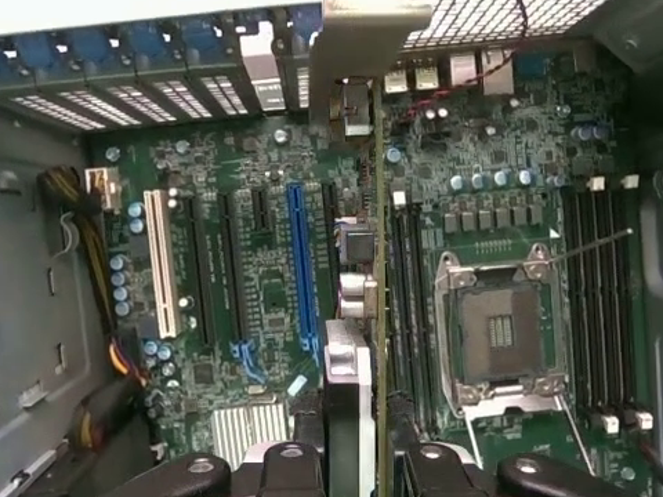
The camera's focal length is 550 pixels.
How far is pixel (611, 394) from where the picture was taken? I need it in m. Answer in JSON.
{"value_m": 0.332}
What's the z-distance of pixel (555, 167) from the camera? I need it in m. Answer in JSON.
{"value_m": 0.329}
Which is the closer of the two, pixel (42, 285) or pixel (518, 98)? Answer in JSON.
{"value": "pixel (42, 285)"}
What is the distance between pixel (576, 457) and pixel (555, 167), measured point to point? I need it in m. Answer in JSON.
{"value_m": 0.180}
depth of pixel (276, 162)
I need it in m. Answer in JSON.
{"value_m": 0.323}
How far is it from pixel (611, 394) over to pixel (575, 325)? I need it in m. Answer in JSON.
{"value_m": 0.048}
